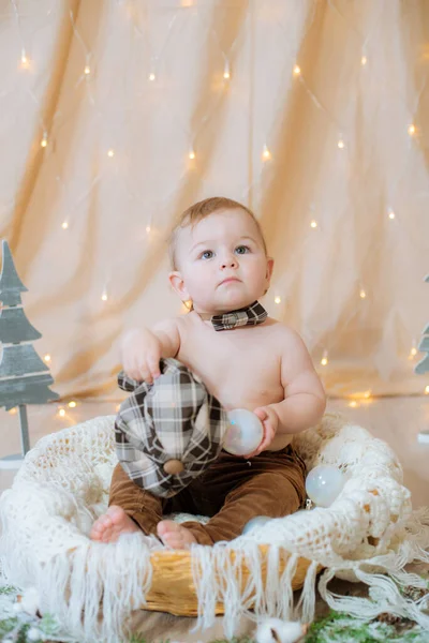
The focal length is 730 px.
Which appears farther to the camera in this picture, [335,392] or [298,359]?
[335,392]

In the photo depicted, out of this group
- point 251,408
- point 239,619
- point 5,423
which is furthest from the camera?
point 5,423

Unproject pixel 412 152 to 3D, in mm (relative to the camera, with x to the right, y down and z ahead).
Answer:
(549, -468, 2035)

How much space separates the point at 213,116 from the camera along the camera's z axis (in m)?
2.01

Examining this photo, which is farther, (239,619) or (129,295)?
(129,295)

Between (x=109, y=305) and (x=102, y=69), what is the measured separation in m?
0.65

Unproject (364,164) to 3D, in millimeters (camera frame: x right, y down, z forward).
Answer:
(419, -440, 2055)

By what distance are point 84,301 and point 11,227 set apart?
0.29 m

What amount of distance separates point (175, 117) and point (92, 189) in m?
0.30

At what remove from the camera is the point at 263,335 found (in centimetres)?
127

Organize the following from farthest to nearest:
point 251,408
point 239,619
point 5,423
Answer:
point 5,423 > point 251,408 > point 239,619

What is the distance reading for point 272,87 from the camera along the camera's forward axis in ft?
6.46

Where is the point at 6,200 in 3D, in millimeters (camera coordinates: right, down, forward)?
(-565, -329, 1999)

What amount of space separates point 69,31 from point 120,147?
32 cm

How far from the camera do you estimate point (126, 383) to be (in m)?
1.11

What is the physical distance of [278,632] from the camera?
0.88 m

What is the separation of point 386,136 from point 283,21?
42cm

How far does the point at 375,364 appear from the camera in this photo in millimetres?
2152

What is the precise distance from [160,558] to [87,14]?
1544 millimetres

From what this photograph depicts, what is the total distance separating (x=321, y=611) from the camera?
0.97 m

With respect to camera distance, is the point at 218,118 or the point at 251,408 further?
the point at 218,118

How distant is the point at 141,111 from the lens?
200cm

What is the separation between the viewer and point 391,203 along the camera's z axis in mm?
2074
